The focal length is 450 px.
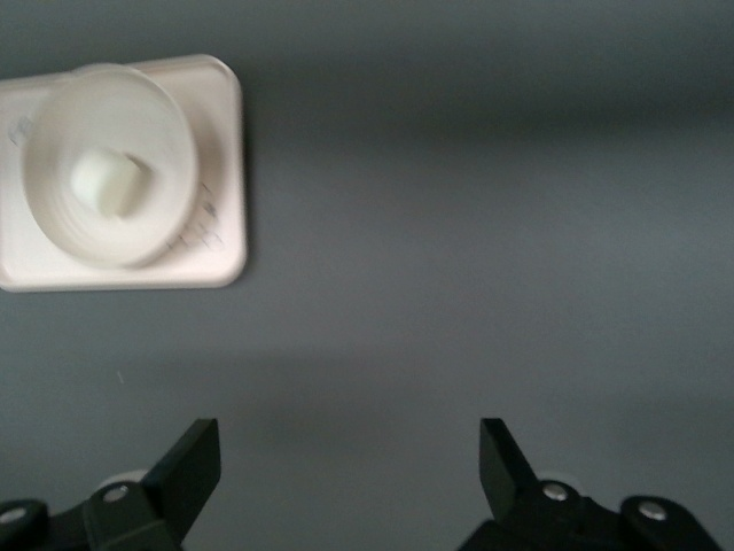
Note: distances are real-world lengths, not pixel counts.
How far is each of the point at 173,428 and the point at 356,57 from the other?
0.42m

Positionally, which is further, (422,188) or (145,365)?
(145,365)

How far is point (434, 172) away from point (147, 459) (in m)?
0.42

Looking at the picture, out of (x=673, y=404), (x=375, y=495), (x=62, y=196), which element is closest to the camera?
(x=673, y=404)

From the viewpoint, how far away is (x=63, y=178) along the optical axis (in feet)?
1.51

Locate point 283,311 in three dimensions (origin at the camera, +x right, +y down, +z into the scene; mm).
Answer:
(-85, 34, 439)

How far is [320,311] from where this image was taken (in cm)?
43.2

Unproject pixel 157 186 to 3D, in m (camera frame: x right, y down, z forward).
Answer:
(-0.219, -0.093, 0.455)

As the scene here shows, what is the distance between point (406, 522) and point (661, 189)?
38.1 centimetres

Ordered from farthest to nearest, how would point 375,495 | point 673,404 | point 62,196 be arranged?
point 62,196 > point 375,495 > point 673,404

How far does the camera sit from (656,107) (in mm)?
374

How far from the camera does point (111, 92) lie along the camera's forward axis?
44.8cm

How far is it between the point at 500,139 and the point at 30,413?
1.903ft

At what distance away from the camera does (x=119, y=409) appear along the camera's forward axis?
47.5cm

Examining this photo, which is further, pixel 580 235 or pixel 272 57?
pixel 272 57

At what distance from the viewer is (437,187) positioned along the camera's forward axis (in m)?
0.41

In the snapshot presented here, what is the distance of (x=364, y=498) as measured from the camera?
432 mm

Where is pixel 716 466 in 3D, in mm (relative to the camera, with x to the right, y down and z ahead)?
(296, 162, 376)

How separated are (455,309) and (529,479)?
29.9 cm

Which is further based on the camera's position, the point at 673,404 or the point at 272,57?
the point at 272,57

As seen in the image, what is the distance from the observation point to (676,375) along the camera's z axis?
1.244 ft

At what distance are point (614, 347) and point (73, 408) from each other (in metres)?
0.56

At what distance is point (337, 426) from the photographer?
433 mm
